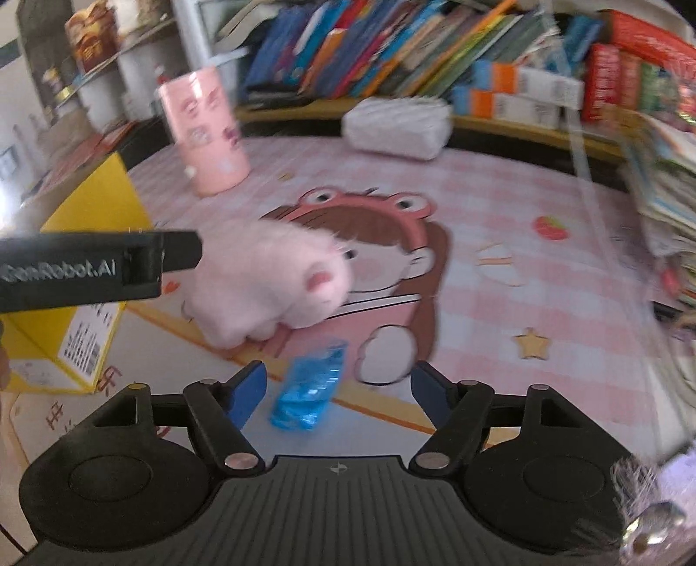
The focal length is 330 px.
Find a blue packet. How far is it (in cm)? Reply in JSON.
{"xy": [311, 392], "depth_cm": 15.3}
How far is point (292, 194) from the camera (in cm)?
34.5
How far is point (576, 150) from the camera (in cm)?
30.3
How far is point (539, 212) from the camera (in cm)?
26.6
